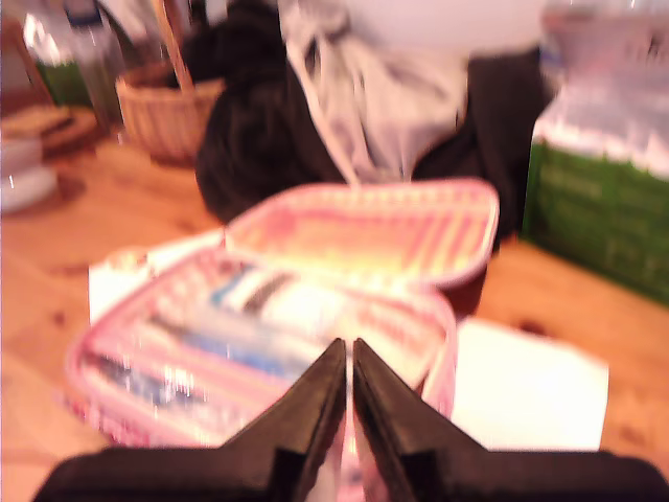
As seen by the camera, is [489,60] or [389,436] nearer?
[389,436]

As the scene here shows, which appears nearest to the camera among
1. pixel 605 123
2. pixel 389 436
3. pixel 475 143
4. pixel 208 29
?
pixel 389 436

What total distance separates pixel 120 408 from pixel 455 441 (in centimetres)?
30.1

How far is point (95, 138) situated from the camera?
87.5cm

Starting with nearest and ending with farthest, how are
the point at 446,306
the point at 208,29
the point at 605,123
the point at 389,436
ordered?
the point at 389,436
the point at 446,306
the point at 605,123
the point at 208,29

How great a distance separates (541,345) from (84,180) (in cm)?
70.7

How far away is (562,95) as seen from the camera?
0.465 metres

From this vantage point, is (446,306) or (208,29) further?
(208,29)

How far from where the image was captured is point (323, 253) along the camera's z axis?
0.440m

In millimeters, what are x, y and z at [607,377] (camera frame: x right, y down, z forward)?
(216, 100, 386)

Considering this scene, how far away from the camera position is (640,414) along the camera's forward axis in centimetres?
35.7

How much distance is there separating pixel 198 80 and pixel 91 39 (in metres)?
0.299

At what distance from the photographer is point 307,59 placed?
2.091 ft

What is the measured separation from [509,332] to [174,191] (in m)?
0.511

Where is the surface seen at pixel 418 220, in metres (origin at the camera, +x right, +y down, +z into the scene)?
(0.079, -0.034, 0.482)

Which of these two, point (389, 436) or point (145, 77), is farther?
point (145, 77)

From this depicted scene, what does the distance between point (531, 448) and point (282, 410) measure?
1.031 feet

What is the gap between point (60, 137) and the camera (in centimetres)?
81.4

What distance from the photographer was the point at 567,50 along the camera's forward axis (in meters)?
0.436

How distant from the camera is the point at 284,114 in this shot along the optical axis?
617 millimetres

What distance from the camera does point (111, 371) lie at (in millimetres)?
342

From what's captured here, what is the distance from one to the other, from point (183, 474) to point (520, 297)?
458 millimetres

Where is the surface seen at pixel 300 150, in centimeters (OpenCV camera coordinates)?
(-5.4, -13.6, 62.0)
